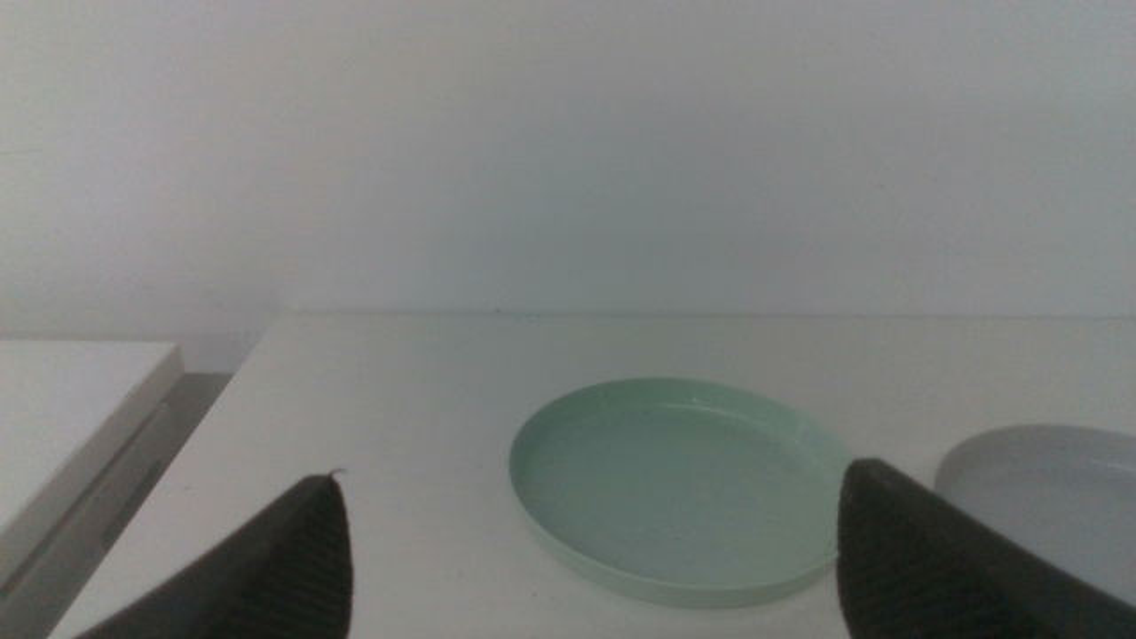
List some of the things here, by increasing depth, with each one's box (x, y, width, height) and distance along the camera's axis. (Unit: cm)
green plate: [509, 378, 341, 229], 43.5 cm
gray plate: [935, 426, 201, 179], 43.9 cm

